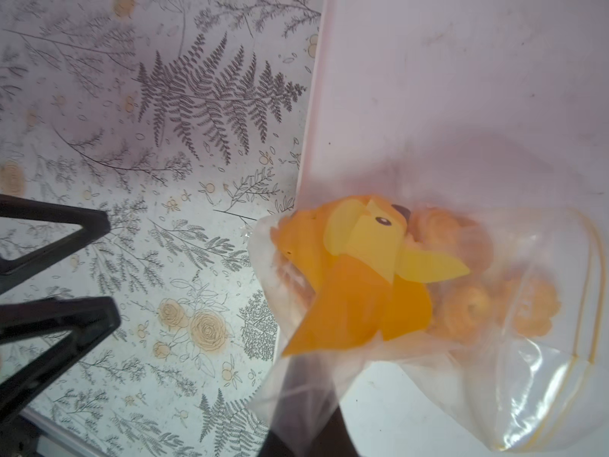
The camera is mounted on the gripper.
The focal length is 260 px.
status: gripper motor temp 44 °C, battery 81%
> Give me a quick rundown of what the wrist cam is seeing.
A clear plastic bag with a cartoon animal print and several orange-brown items inside is at the lower middle, over a pale flat surface. To the left is a light covering printed with ferns and flowers. Black gripper parts poke in from the left edge, and something dark shows at the bottom by the bag.
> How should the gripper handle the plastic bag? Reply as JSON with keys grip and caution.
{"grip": "pinch a loose fold of the plastic", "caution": "go gently so the contents aren't crushed and the film doesn't tear"}
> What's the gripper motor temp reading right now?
The gripper motor is at 44 °C.
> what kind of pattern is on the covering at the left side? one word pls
Botanical
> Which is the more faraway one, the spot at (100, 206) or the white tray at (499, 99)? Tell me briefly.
The spot at (100, 206) is the farther one.
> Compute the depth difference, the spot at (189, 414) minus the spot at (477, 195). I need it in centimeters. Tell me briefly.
Depth difference is 7.1 centimetres.
